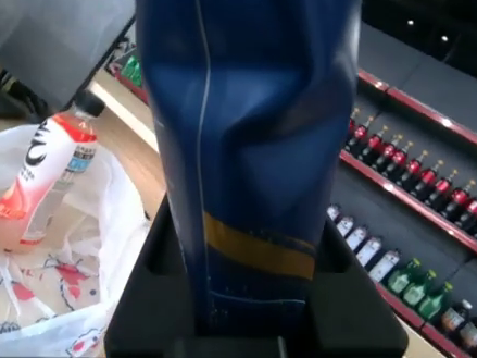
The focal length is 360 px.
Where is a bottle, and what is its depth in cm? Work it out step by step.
Pixel: (60, 153)
Edges: (6, 250), (92, 94)
Size in the image = sqrt((92 - 6)^2 + (250 - 94)^2) = 178 px
True size ≈ 21.0 cm
Distance = focal length * true size / size in the image = 360 * 21.0 / 178 = 42.5 cm
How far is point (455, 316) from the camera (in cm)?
147.2
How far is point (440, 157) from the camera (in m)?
1.847
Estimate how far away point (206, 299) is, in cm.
6.7
